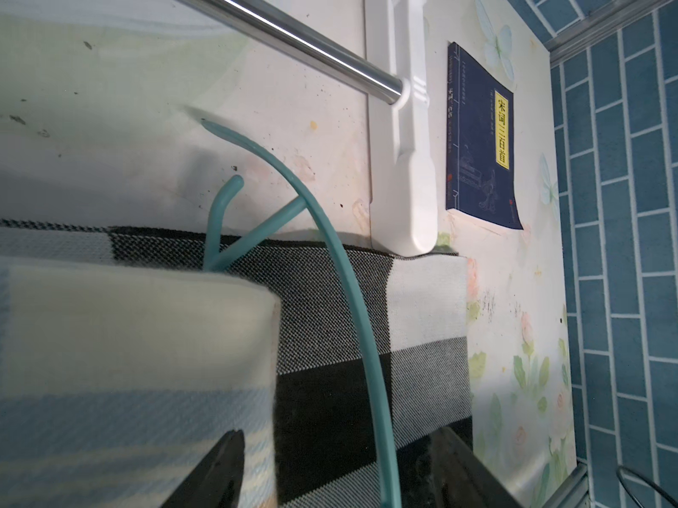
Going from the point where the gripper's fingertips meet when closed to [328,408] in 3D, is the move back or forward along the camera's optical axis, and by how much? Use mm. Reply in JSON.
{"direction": "forward", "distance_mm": 96}

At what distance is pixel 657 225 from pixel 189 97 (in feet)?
2.20

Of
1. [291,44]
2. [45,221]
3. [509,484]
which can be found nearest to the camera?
[45,221]

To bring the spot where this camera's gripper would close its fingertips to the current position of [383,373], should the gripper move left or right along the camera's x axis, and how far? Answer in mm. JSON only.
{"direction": "right", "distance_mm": 37}

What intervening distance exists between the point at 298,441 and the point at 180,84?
0.21 meters

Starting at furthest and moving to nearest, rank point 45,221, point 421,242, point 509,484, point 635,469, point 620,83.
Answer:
point 620,83 > point 635,469 > point 509,484 > point 421,242 > point 45,221

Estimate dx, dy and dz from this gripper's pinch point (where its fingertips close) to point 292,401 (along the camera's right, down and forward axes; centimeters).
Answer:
(-2.9, 3.0, 8.0)

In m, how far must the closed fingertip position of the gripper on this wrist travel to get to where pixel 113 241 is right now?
0.13

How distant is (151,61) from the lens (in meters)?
0.16

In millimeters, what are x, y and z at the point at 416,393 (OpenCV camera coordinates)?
(69, 118, 250)

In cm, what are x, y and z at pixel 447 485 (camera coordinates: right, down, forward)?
(3.0, 5.9, 7.4)

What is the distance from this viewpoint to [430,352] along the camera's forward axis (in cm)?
26.7

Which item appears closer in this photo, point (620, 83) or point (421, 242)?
point (421, 242)

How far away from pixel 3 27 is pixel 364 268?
0.21 meters

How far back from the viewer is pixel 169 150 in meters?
0.16

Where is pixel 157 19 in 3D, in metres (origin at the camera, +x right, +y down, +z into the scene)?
(-0.098, -0.119, 0.162)

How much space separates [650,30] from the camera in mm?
494

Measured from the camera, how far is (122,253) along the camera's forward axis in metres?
0.14

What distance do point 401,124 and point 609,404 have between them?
0.60 metres

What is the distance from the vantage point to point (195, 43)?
17.2cm

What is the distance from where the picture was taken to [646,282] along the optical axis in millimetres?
466

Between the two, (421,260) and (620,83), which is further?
(620,83)

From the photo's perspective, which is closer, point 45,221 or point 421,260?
point 45,221

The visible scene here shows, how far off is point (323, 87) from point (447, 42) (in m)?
0.21

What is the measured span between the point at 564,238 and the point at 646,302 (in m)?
0.15

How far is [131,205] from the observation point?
5.68 inches

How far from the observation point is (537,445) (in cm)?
39.8
